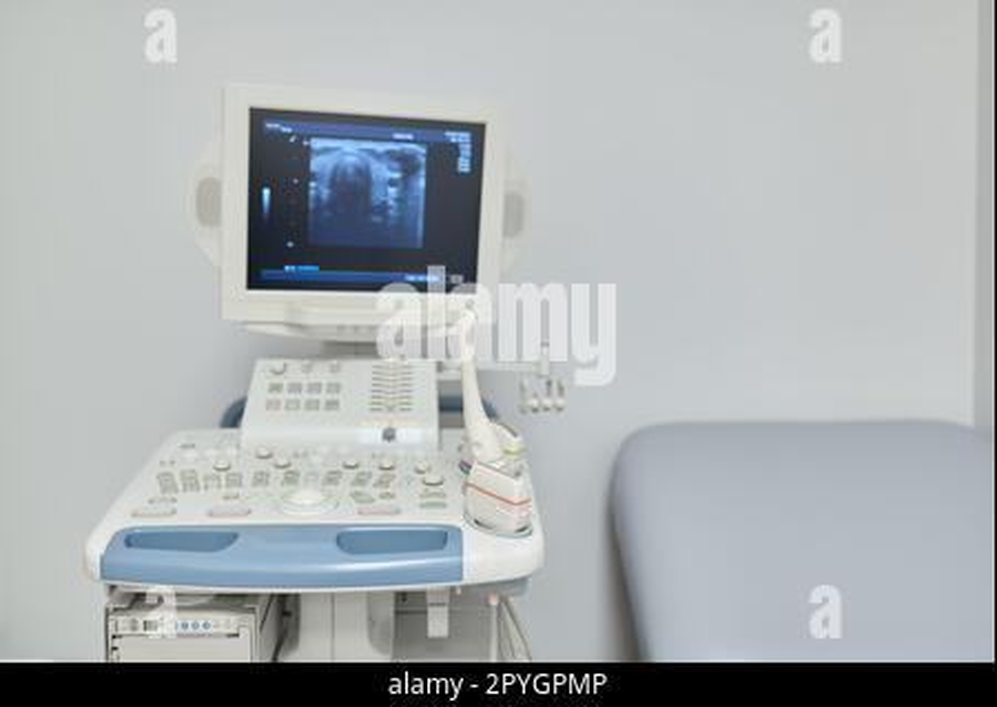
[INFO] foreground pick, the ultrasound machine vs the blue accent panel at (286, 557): The blue accent panel.
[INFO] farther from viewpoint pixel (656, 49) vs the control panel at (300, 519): Pixel (656, 49).
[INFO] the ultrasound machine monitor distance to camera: 6.1 feet.
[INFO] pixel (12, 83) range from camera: 7.1 feet.
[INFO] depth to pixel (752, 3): 7.4 feet.
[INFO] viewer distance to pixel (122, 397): 7.4 feet.
